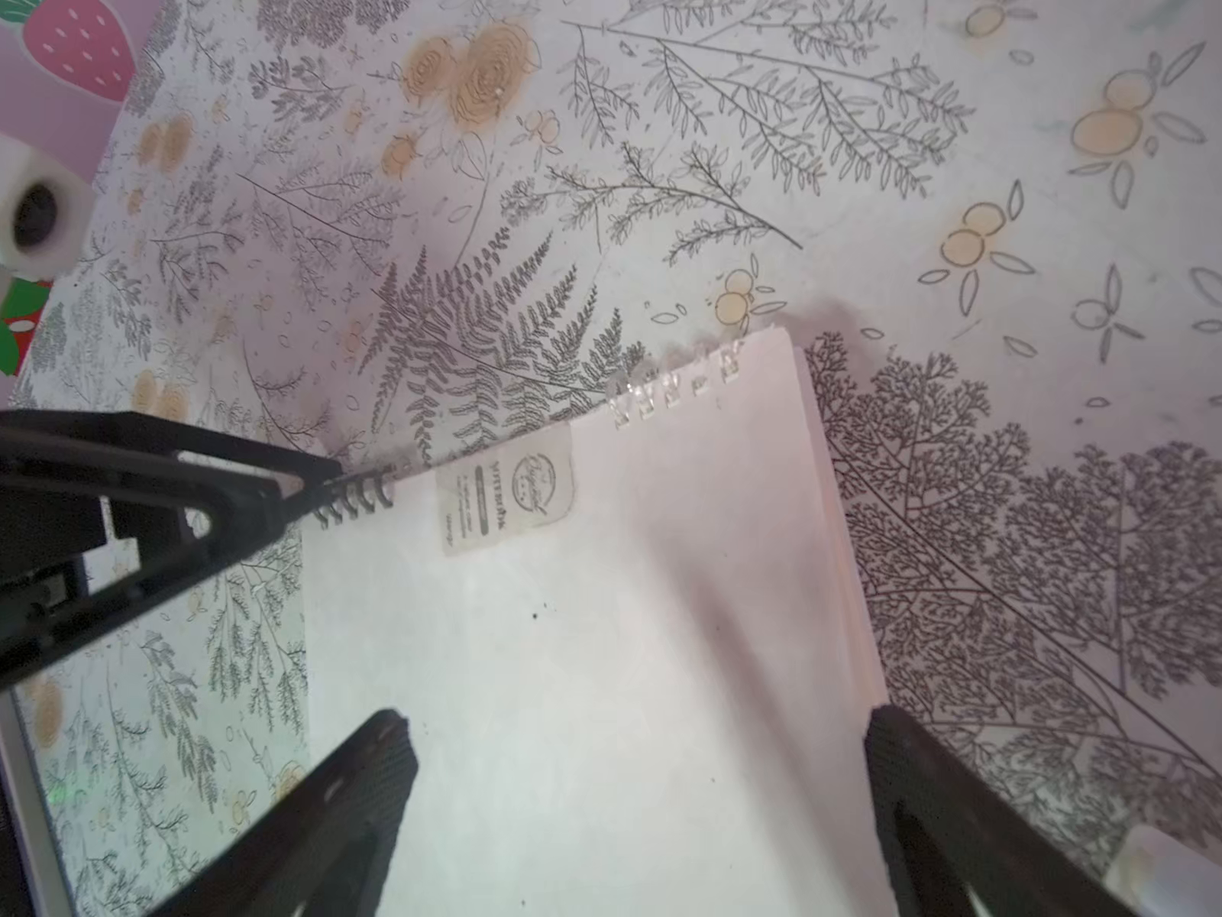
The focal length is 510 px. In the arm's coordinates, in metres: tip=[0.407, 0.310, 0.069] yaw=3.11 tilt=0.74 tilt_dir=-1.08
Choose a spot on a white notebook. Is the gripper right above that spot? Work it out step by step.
White notebook: pixel (623, 663)
Going straight down, the gripper lands at: (713, 676)
Offset right in the image: about -0.027 m
Offset up in the image: about 0.001 m
Image right, in the arm's axes = (cos(yaw), sin(yaw)) = (cos(3.11), sin(3.11)) = (-1.000, 0.032)
Image up, in the arm's axes = (-sin(yaw), cos(yaw)) = (-0.032, -1.000)
Move = offset right * image right + offset up * image up = -0.027 * (-1.000, 0.032) + 0.001 * (-0.032, -1.000) = (0.027, -0.002) m
New position = tip + move = (0.407, 0.310) + (0.027, -0.002) = (0.434, 0.308) m
Length of the move = sqrt(0.027^2 + (-0.002)^2) = 0.027 m
Lined up (within 0.02 m)? 0.027 >= 0.02, so no
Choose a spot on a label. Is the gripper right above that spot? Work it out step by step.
Label: pixel (506, 491)
Going straight down, the gripper lands at: (713, 676)
Offset right in the image: about -0.077 m
Offset up in the image: about 0.051 m
Image right, in the arm's axes = (cos(yaw), sin(yaw)) = (cos(3.11), sin(3.11)) = (-1.000, 0.032)
Image up, in the arm's axes = (-sin(yaw), cos(yaw)) = (-0.032, -1.000)
Move = offset right * image right + offset up * image up = -0.077 * (-1.000, 0.032) + 0.051 * (-0.032, -1.000) = (0.075, -0.053) m
New position = tip + move = (0.407, 0.310) + (0.075, -0.053) = (0.482, 0.257) m
Length of the move = sqrt(0.075^2 + (-0.053)^2) = 0.092 m
Lined up (within 0.02 m)? 0.092 >= 0.02, so no
